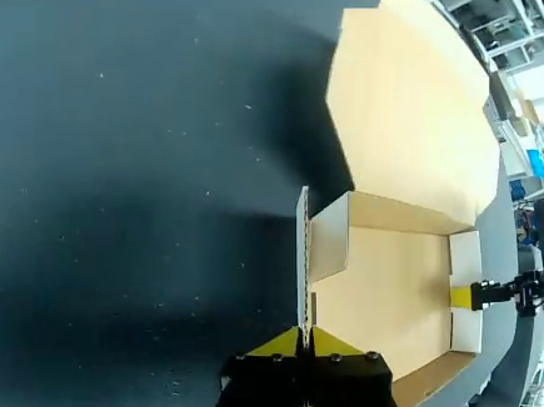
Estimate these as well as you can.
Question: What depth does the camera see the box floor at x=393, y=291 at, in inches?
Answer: ~7.5 inches

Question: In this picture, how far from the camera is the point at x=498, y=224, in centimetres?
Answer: ~37.3 centimetres

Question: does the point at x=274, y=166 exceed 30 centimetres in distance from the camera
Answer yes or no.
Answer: no

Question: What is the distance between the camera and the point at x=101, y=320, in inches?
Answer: ~4.0 inches

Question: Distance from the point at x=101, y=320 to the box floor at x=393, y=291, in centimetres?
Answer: ~20.6 centimetres

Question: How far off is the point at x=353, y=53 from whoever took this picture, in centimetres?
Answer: ~11.6 centimetres

